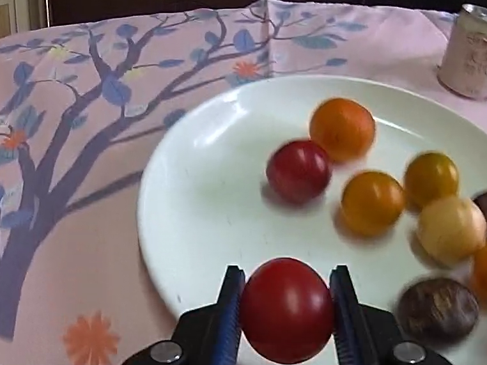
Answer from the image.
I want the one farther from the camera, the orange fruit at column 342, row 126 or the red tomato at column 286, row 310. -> orange fruit
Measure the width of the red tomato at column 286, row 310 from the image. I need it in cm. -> 2.9
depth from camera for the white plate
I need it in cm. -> 23.0
